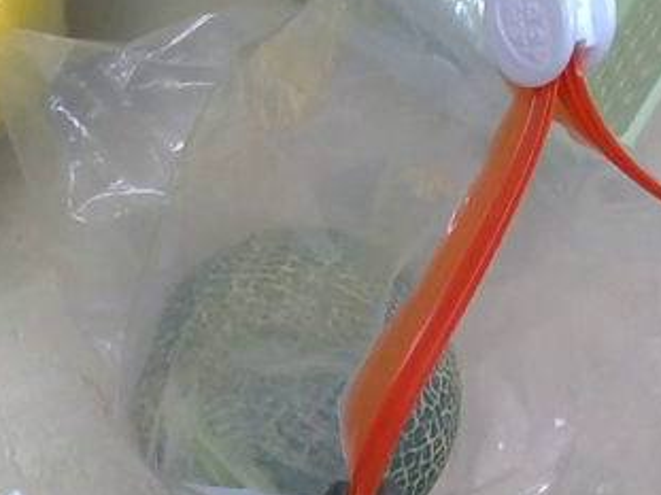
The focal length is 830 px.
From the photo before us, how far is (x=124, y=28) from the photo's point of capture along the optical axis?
37.8 cm

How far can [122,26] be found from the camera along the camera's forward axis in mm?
377

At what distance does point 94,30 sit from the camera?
14.75 inches

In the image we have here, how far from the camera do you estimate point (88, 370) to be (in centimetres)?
35.6

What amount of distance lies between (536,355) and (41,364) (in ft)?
0.750

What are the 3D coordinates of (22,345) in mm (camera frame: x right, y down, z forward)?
(-127, 41, 352)

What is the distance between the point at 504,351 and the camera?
0.400 m

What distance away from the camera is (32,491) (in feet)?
1.132

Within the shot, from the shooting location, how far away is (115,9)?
37.8 cm

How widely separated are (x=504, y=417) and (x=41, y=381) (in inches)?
8.34

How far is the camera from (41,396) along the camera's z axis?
13.81 inches

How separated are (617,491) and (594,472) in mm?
18

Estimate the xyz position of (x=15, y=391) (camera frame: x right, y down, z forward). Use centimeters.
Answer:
(-12.9, 6.0, 34.9)

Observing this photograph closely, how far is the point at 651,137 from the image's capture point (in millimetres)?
432

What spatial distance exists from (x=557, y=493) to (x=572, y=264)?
117 millimetres

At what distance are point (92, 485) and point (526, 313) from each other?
21.6 centimetres

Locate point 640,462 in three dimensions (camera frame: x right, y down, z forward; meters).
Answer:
(0.162, 0.111, 0.410)
